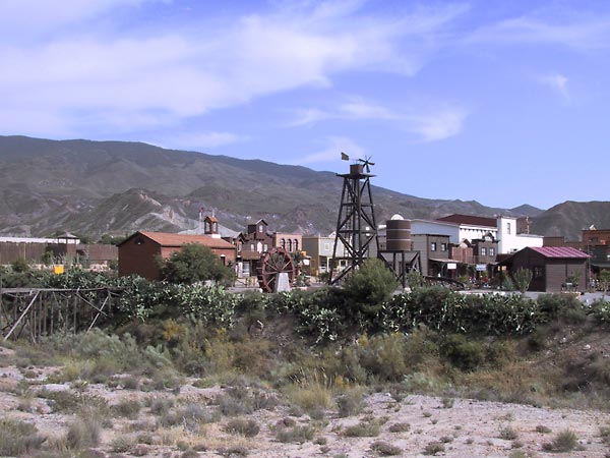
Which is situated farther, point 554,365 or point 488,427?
point 554,365

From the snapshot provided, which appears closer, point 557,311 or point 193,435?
point 193,435

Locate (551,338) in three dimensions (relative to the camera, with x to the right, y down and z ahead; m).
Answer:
(9.30, 4.12, 25.67)

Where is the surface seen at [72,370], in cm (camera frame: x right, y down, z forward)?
(-683, 417, 2000)

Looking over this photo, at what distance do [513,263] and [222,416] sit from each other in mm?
37021

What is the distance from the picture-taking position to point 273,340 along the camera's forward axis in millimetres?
29766

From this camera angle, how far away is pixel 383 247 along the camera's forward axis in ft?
206

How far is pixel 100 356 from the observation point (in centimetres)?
2502

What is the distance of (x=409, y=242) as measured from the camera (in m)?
43.8

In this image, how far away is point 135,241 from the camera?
1901 inches

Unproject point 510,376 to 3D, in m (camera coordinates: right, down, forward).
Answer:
(7.38, 5.27, 24.39)

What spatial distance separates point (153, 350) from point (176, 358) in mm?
1224

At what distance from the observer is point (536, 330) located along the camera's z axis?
26.1 metres

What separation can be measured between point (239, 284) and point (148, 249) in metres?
9.34

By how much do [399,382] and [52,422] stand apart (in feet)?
43.8

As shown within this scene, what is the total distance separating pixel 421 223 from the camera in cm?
7169

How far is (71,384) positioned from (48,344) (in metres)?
10.7

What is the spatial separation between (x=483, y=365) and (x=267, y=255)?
25.5 meters

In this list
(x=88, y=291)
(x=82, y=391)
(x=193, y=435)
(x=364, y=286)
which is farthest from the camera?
(x=88, y=291)

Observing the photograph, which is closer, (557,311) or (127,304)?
(557,311)

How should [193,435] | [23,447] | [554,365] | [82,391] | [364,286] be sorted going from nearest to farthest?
[23,447] < [193,435] < [82,391] < [554,365] < [364,286]

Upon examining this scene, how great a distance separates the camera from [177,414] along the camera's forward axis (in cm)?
1475

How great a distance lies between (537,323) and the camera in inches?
1038
